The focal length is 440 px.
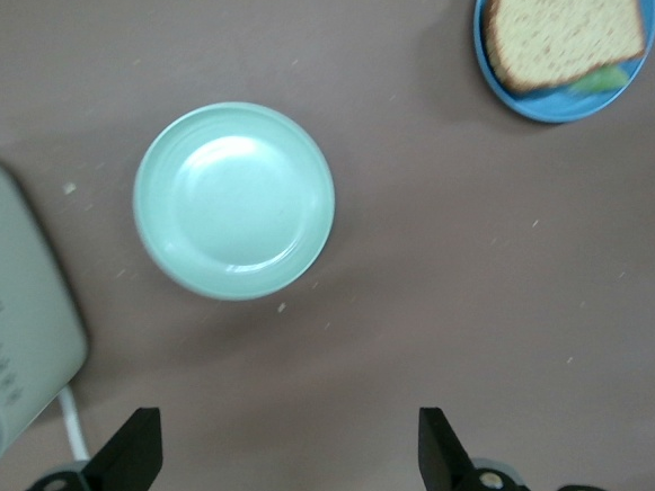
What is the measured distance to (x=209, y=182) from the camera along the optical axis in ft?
1.482

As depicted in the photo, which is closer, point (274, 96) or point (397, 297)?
point (274, 96)

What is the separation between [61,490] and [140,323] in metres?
0.407

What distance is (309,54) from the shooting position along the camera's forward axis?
448mm

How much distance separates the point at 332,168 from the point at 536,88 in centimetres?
23.2

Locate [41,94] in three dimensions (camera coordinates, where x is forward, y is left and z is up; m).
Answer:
(0.420, 0.280, 0.148)

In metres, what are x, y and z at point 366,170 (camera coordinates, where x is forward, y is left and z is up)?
(0.480, -0.043, 0.082)

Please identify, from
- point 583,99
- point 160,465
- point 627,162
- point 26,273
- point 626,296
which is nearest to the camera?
point 160,465

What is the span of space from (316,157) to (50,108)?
10.49 inches

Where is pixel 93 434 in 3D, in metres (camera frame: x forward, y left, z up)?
(0.496, 0.273, -0.219)

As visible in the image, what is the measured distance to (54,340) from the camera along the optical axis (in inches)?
15.74

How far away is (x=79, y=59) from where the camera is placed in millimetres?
419

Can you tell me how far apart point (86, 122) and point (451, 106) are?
380 millimetres

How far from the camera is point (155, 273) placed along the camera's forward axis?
1.541ft

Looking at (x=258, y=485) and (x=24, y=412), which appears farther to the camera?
(x=258, y=485)

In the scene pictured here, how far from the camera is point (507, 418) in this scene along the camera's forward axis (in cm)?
56.9

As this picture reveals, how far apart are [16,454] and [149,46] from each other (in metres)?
0.476

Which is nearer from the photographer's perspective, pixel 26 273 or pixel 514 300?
pixel 26 273

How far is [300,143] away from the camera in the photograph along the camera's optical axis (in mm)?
447

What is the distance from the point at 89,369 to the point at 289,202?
0.962 ft

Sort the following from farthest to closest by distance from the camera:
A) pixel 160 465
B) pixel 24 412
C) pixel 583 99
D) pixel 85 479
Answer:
1. pixel 583 99
2. pixel 24 412
3. pixel 160 465
4. pixel 85 479

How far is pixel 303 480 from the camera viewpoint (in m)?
0.546

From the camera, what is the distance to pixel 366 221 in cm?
49.2
